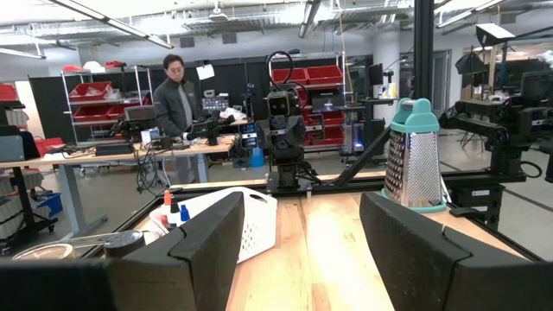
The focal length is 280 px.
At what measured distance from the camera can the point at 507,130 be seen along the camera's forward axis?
0.70m

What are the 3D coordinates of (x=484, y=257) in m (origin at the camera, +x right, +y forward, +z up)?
(0.044, 0.059, -0.021)

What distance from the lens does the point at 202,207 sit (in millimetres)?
553

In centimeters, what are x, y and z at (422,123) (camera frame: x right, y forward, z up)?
(30.1, 58.5, 7.3)

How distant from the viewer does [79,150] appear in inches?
86.36

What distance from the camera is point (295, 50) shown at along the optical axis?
15.928 feet

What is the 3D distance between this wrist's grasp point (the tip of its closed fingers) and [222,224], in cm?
4.0

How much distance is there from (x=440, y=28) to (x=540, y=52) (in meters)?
1.45

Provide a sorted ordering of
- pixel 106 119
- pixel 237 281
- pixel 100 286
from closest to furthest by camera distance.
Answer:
pixel 100 286, pixel 237 281, pixel 106 119

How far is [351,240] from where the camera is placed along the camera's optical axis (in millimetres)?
516

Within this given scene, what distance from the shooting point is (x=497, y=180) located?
0.75 meters

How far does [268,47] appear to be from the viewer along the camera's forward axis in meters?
4.93

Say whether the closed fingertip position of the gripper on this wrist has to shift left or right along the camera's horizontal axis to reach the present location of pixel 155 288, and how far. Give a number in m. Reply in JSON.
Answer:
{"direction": "left", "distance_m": 0.030}

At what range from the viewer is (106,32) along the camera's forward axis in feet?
15.17

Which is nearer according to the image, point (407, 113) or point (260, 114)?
point (407, 113)

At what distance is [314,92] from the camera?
4.29 m

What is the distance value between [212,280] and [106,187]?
4.55m

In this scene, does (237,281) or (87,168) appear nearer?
(237,281)

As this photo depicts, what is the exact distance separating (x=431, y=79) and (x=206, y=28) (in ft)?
15.85

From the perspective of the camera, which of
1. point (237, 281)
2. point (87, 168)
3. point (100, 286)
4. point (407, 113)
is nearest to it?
point (100, 286)

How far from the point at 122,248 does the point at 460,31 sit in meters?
5.74

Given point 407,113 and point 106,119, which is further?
point 106,119

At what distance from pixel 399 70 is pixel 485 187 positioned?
439.1 cm

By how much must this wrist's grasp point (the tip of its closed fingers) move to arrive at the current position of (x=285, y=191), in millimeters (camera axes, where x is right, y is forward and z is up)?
(8, 644, -71)

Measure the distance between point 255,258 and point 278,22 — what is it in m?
4.84

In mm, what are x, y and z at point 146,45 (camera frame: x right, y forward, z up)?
(-2353, 4941, 2003)

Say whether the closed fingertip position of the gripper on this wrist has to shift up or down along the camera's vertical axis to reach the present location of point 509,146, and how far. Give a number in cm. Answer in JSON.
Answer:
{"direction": "up", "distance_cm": 4.9}
